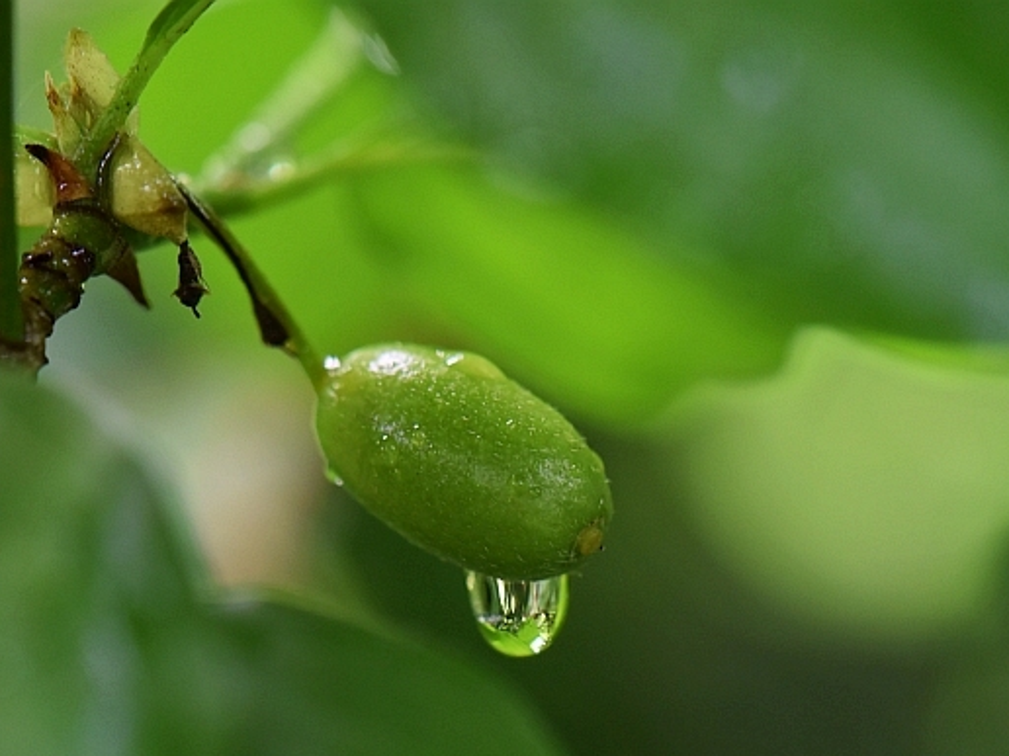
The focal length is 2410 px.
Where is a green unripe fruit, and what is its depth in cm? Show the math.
Pixel: (464, 462)
Endpoints: (327, 379), (601, 544)
Size in pixels = √((601 - 327)² + (544 - 379)²) = 320 px
Real size ≈ 1.4 cm
Distance = focal length · real size / size in pixels = 2410 · 1.4 / 320 = 10.5 cm
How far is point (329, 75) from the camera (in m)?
0.14
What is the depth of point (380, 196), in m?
0.14
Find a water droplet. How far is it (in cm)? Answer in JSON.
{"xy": [519, 612], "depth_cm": 11.7}
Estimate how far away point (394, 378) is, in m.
0.10
